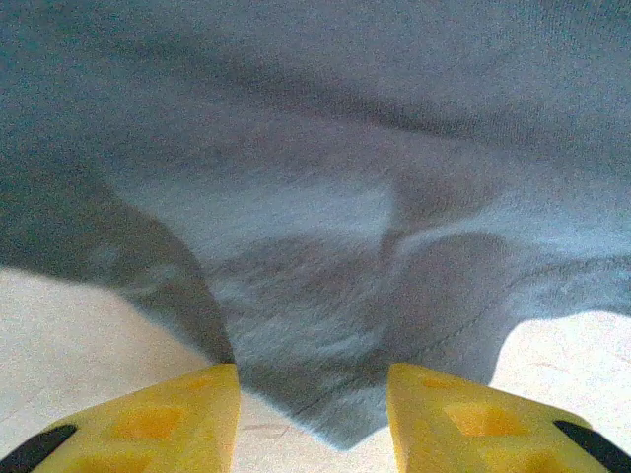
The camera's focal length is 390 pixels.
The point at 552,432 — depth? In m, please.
about 0.06 m
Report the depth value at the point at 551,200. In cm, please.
about 10 cm
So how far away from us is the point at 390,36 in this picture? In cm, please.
about 8 cm
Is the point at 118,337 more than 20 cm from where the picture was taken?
no
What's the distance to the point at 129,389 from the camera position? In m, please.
about 0.09 m
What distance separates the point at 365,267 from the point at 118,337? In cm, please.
about 6 cm
